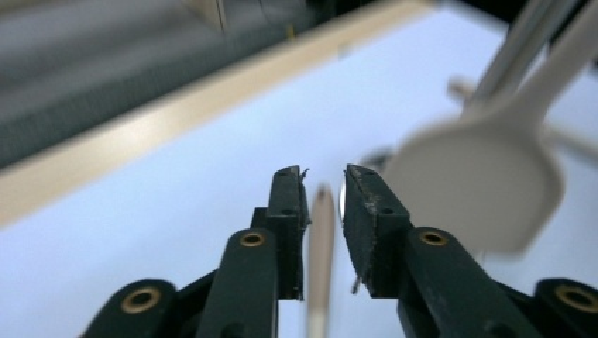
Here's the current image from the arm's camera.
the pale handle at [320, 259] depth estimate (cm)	26
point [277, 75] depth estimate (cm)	43
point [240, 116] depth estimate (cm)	37
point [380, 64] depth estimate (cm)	42
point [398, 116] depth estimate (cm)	36
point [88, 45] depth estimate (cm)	164
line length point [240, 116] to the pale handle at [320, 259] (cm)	20
